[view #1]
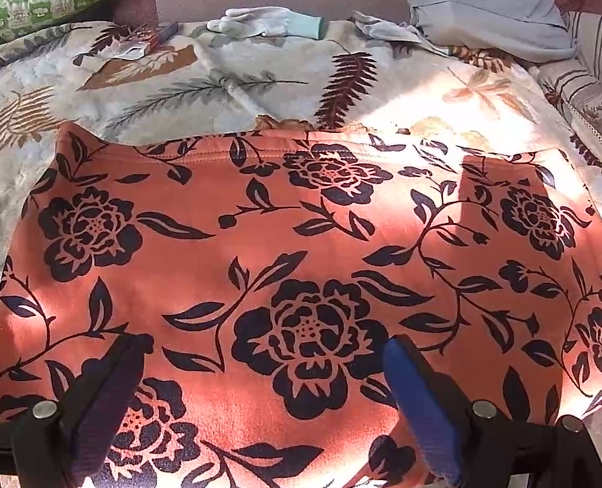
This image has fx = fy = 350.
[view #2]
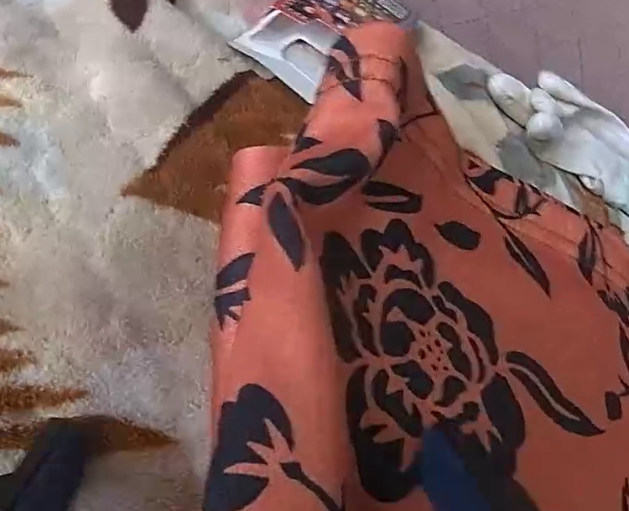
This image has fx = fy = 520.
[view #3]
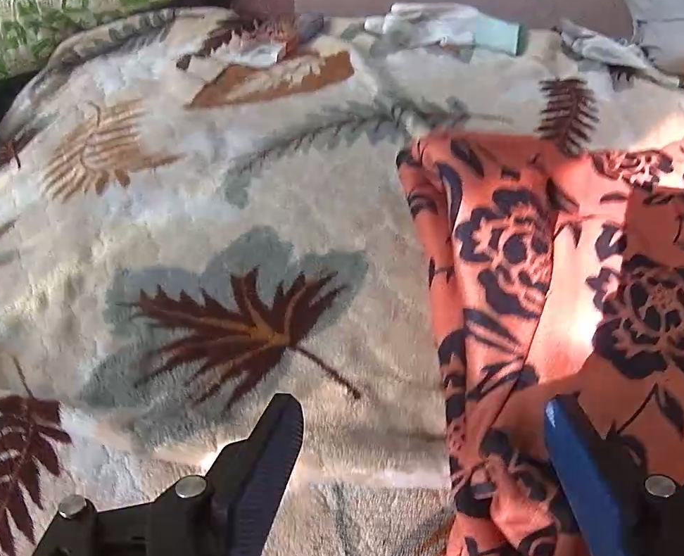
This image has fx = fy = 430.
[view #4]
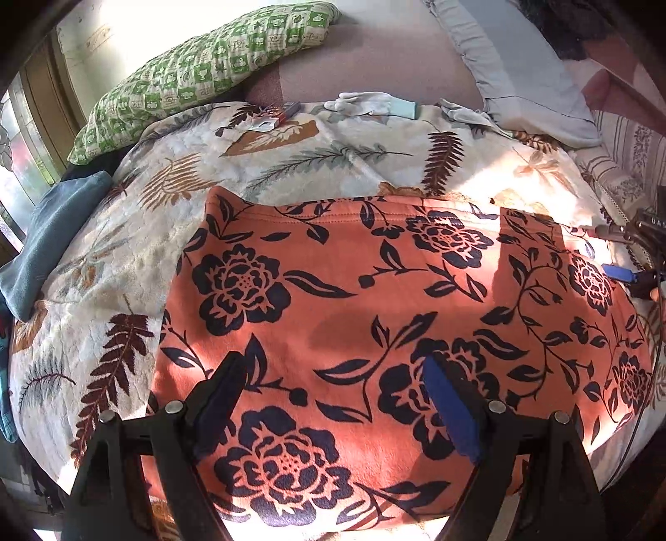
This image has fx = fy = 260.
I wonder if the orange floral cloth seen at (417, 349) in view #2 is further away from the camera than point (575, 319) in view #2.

no

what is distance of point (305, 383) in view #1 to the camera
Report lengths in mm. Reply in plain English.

152 mm or so.

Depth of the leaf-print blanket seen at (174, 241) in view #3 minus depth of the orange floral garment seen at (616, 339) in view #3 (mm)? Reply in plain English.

By about 115 mm.

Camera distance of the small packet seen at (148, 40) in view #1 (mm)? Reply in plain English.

That's 412 mm.

